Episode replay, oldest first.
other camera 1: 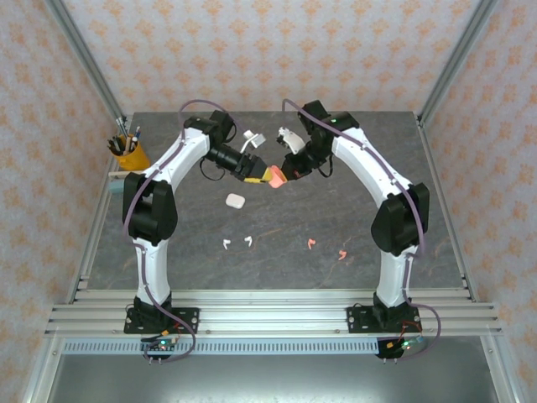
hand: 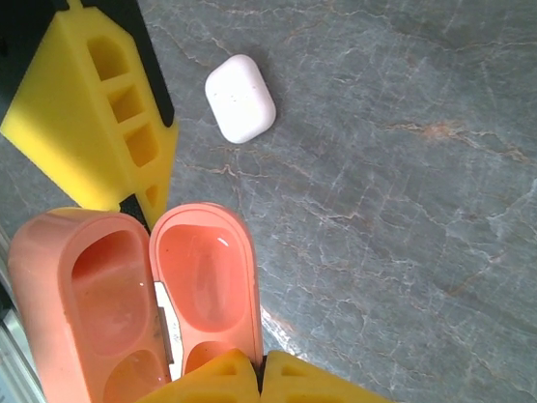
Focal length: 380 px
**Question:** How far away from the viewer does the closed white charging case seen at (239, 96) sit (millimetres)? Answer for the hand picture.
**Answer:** 268 mm

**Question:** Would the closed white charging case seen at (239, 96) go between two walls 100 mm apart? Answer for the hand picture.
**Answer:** yes

